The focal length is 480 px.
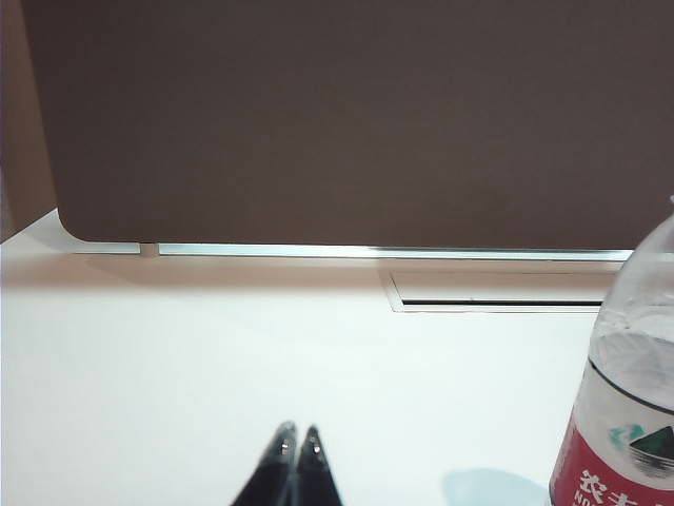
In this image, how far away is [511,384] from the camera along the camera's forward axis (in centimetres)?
42.2

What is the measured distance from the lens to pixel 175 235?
0.629m

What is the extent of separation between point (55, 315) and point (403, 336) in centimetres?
35.6

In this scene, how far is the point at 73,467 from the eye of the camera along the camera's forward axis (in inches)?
12.37

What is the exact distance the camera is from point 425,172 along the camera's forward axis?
2.021 ft

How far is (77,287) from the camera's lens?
0.551 metres

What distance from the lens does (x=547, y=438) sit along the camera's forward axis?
0.363 metres

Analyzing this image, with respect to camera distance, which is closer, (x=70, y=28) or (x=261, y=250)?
(x=70, y=28)

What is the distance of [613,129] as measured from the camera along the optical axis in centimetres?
60.9

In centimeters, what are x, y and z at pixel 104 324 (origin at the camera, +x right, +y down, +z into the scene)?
(-24.1, 7.0, 48.0)

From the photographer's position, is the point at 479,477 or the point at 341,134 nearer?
the point at 479,477

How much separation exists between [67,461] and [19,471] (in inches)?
1.12

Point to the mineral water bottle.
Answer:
(631, 401)

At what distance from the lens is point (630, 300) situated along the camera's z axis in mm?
217

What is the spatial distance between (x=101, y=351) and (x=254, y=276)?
0.203 m

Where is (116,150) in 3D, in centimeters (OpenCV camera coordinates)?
(-27.3, -12.4, 57.2)

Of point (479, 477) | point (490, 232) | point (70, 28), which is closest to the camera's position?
point (479, 477)

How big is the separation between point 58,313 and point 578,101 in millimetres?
639
